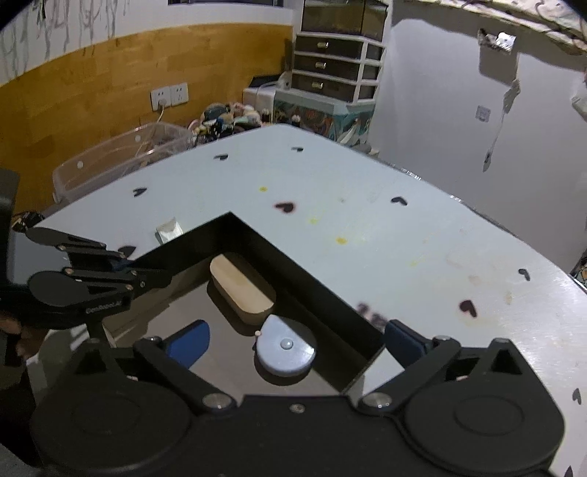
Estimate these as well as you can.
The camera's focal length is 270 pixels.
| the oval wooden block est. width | 4.1 centimeters |
